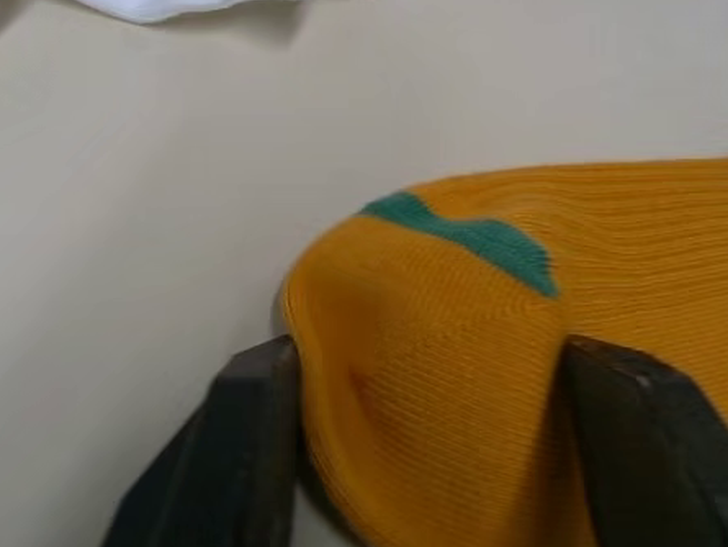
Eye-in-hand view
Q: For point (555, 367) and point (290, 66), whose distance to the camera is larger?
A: point (290, 66)
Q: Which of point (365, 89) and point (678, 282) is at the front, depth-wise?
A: point (678, 282)
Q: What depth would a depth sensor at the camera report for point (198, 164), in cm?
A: 12
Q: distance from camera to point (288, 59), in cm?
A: 14
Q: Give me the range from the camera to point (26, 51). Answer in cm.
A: 13
